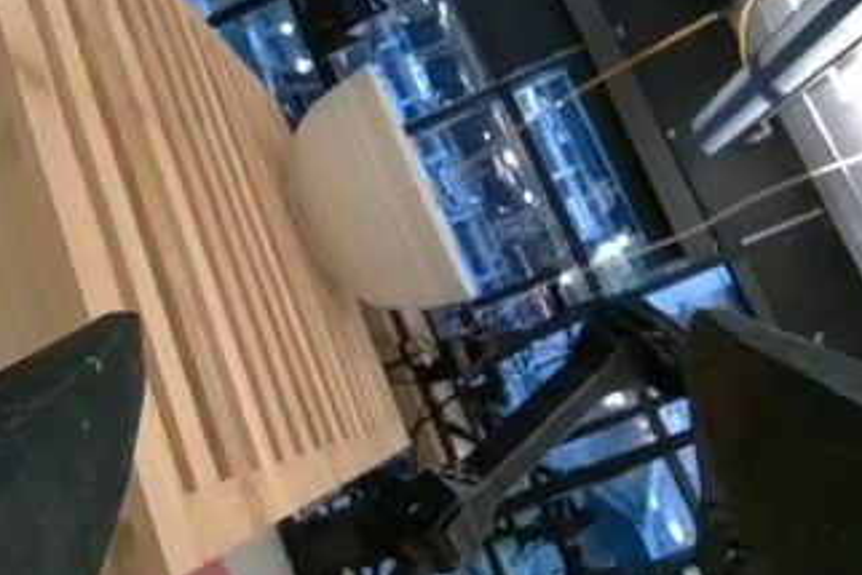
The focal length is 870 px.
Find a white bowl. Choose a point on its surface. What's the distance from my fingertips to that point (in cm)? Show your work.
Where the fingertips would meet: pixel (420, 353), depth ≈ 11.0 cm
White bowl: pixel (370, 220), depth ≈ 49.4 cm
Ahead = object depth − fingertip depth = 49.4 − 11.0 = 38.4 cm
Right of the fingertips ≈ 0.7 cm
Down from the fingertips ≈ -0.8 cm
Distance = √(ahead² + right² + down²) = √(38.4² + 0.7² + (-0.8)²) = 38.4 cm
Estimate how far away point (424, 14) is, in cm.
447.1
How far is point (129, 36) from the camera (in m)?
0.328
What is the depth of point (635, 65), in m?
4.467
